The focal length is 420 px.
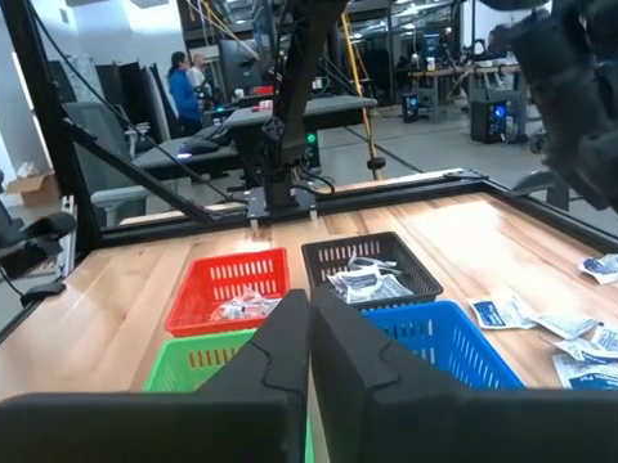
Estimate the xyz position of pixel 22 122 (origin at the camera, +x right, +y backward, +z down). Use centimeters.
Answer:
(-326.2, -445.7, -124.3)

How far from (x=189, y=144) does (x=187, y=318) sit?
0.95m

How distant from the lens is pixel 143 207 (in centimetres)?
135.7

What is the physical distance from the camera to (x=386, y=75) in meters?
4.54

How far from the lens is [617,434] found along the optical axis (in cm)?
3.7

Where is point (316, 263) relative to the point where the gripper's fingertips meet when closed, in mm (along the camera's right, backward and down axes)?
(6, -375, 17)

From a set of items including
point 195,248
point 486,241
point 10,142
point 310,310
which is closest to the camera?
point 310,310

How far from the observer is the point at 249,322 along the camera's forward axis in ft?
1.14

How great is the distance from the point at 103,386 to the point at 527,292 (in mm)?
432

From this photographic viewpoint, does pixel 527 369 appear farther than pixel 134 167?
No

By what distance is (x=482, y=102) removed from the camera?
4.40m

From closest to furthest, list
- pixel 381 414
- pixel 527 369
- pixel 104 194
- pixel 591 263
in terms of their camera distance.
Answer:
1. pixel 381 414
2. pixel 527 369
3. pixel 591 263
4. pixel 104 194

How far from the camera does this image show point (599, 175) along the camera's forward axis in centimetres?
39.5

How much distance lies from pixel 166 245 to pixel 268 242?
0.629 feet

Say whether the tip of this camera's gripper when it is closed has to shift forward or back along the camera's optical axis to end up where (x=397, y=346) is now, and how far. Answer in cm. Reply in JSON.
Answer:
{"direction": "back", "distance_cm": 3.6}

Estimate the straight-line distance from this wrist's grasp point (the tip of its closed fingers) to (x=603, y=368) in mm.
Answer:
319

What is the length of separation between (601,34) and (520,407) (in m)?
0.46

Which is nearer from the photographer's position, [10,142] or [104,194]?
[104,194]

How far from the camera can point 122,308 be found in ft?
1.70

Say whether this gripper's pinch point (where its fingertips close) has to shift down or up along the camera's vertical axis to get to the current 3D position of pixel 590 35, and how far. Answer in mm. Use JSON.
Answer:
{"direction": "up", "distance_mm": 195}

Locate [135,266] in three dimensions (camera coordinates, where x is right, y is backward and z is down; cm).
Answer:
(-27.6, -64.2, 5.6)

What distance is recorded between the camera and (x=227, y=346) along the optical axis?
33.2 cm

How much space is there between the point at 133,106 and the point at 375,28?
2690 mm

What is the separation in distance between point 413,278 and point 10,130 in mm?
5328

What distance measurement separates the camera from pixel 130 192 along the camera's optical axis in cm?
140.8

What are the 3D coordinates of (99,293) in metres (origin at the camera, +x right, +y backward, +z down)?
(-0.296, -0.565, 0.088)

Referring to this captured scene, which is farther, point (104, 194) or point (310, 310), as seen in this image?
point (104, 194)
